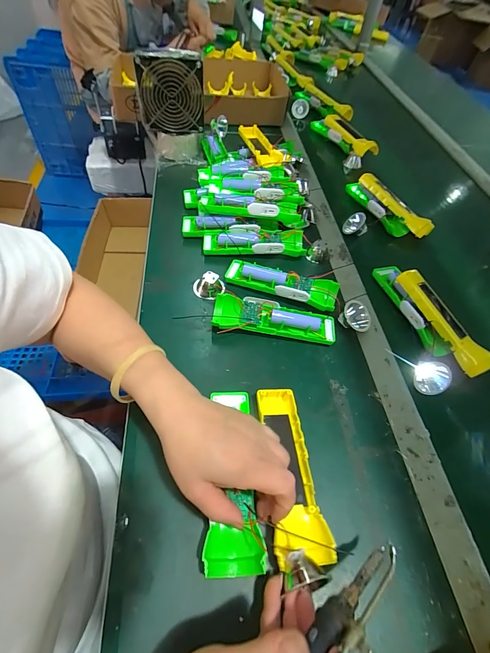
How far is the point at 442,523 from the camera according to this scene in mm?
311

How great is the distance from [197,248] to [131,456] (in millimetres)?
333

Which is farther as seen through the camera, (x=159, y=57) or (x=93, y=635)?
(x=159, y=57)

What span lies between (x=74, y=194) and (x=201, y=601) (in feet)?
6.807

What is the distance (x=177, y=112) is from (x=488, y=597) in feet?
2.665

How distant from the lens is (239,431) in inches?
10.12

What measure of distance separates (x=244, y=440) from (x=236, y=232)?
345mm

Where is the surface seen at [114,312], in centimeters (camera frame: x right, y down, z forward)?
(-13.2, -1.4, 31.8)

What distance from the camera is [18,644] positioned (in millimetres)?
175

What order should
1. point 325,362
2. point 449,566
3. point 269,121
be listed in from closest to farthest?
point 449,566 → point 325,362 → point 269,121

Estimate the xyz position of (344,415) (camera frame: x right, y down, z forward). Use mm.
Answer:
(118, 105, 371)

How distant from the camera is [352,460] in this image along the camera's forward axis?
339mm

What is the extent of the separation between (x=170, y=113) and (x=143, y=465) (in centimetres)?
62.9

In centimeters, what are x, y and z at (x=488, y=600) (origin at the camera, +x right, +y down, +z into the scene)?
(21.6, 24.3, 27.8)

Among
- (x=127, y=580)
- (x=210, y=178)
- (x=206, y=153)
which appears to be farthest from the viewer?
(x=206, y=153)

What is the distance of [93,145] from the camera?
3.250ft

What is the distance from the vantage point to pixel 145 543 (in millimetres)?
280

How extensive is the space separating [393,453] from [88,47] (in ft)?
3.973

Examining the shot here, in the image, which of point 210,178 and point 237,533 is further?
point 210,178

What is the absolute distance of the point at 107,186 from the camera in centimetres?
98.2

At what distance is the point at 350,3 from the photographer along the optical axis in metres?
1.608

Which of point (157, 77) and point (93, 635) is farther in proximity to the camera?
point (157, 77)

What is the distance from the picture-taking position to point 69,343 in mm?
305
